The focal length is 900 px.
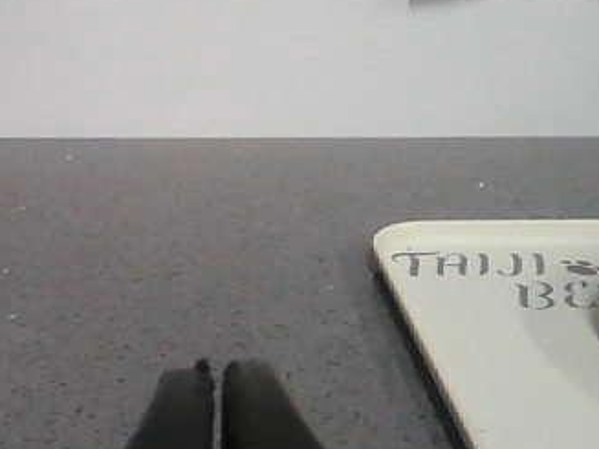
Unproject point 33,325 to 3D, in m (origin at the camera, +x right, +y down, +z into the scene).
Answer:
(-0.119, 0.045, 0.399)

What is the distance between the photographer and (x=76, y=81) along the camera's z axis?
675mm

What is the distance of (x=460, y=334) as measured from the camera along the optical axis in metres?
0.412

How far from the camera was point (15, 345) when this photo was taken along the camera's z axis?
38.1cm

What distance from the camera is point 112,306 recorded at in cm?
42.0

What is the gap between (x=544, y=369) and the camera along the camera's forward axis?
0.388 m

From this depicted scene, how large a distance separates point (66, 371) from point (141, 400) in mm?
39

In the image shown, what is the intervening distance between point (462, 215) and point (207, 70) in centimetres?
23.6

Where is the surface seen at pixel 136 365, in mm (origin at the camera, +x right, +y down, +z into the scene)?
(-68, 59, 372)

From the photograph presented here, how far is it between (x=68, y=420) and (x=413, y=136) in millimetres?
454

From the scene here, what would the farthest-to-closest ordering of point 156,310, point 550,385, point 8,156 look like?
point 8,156 → point 156,310 → point 550,385

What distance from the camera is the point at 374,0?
68.2cm

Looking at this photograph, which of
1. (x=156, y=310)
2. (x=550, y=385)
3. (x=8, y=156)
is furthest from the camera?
(x=8, y=156)

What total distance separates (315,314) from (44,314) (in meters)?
0.126

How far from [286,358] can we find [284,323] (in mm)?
33

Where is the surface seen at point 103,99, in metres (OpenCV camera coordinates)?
(-0.151, -0.096, 0.683)

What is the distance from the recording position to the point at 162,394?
0.340 feet

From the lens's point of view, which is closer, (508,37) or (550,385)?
(550,385)

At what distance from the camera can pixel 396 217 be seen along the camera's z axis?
0.556 m

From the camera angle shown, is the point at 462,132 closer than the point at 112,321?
No

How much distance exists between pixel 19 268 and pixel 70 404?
0.435ft

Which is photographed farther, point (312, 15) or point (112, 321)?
point (312, 15)

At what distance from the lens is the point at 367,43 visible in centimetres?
69.4
